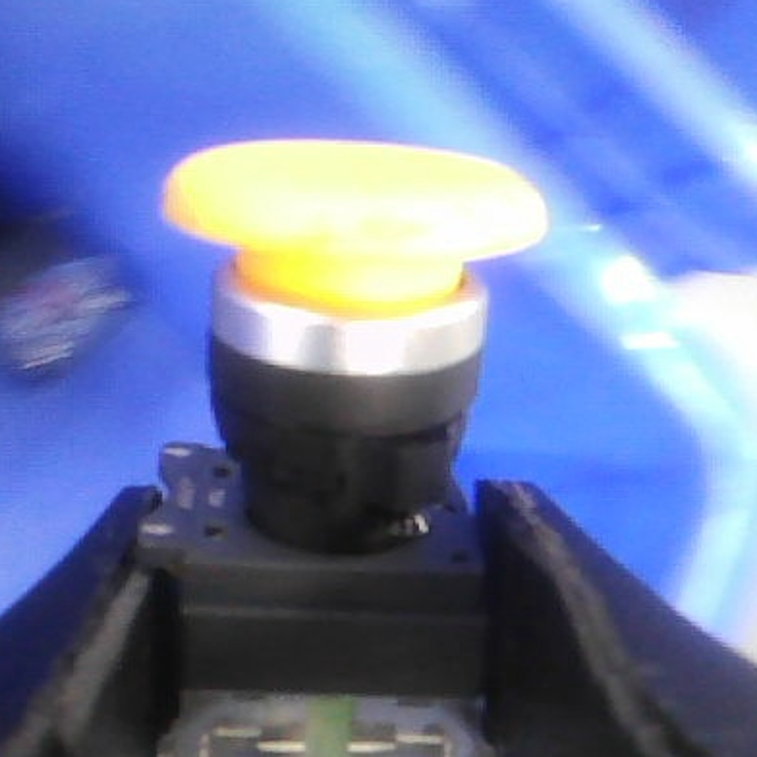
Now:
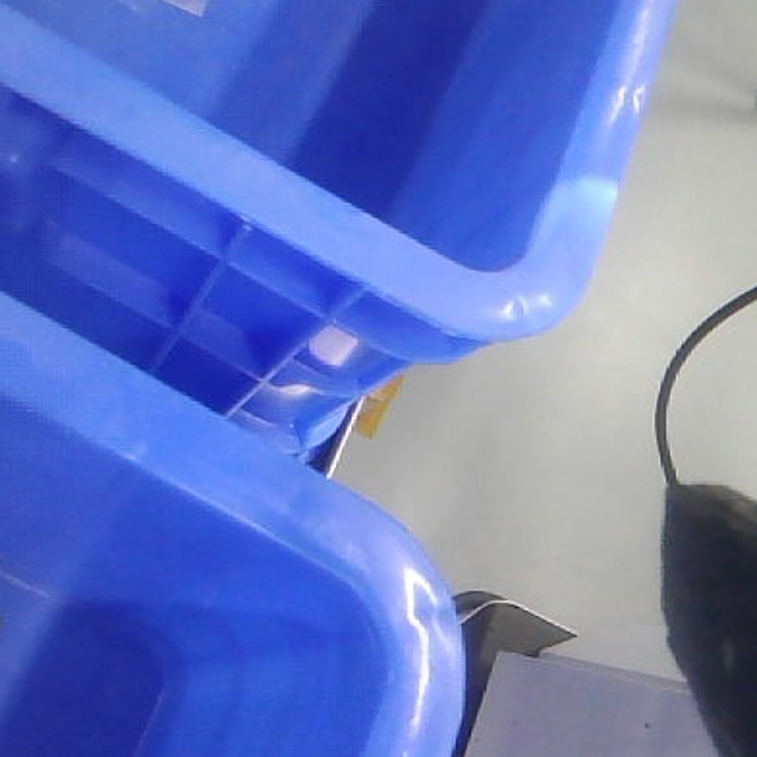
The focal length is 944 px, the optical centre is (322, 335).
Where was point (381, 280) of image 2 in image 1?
[739, 164]
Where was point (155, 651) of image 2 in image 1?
hidden
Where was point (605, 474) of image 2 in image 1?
hidden
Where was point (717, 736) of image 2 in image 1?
on the gripper
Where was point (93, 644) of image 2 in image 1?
hidden
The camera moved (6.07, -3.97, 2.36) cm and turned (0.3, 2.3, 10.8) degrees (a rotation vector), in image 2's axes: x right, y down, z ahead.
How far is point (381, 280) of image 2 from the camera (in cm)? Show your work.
Same point in image 1: (739, 164)
Lens distortion: small
Corrected for the turn = (739, 164) rotated by (-0.3, -2.3, -10.8) degrees = (656, 101)
Parallax in x = 656 - 381 = 275 px
Pixels from centre = 656 - 322 = 334 px
Depth = (focal length * move right - pixels from centre * move ahead) / parallax = (944 * 6.07 - 334 * 2.36) / 275 = (5730.08 - 788.24) / 275 = 4941.84 / 275 = 18.0 cm
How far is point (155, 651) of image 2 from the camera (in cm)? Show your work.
Same point in image 1: hidden, so can't triangulate
Estimated depth ≈ 28.5 cm
